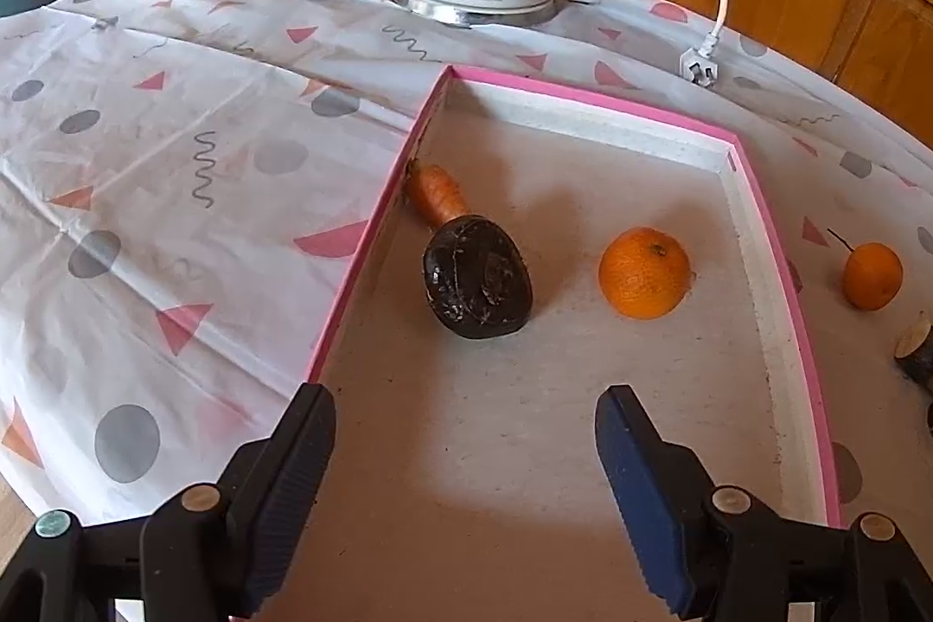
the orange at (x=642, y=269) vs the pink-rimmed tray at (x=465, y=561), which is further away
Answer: Looks like the orange.
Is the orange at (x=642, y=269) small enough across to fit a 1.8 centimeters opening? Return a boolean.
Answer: False
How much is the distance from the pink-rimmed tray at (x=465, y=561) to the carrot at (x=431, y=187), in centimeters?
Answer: Around 15.6 centimeters.
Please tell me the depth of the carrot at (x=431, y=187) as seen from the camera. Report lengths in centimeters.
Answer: I'd say 23.7 centimeters.
